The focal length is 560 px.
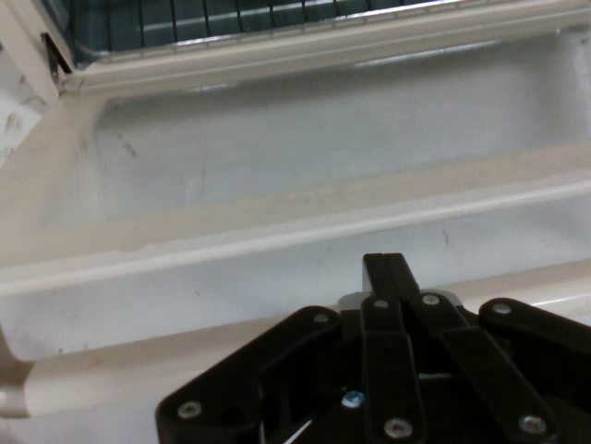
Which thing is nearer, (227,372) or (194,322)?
(227,372)

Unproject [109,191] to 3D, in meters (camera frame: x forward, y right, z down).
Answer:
(0.394, -0.131, -0.021)

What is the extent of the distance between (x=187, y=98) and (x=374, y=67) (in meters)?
0.142

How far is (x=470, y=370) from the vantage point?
0.357 feet

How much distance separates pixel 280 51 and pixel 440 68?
0.122 metres

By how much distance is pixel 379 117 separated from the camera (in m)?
0.409

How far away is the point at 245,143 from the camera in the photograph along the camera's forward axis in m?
0.405

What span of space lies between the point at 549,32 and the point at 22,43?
0.368 metres

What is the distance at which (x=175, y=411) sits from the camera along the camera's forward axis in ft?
0.353

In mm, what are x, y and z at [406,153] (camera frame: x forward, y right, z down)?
(400, 79, -49)

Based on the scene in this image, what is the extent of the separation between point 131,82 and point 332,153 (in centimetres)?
15.0

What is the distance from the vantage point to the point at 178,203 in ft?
1.284

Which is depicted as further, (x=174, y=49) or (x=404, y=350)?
(x=174, y=49)

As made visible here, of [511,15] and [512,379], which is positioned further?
[511,15]

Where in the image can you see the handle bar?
(138, 360)

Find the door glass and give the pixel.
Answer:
(277, 158)

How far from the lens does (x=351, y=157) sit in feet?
1.310

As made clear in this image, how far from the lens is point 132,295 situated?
369 mm

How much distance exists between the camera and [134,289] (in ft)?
1.216
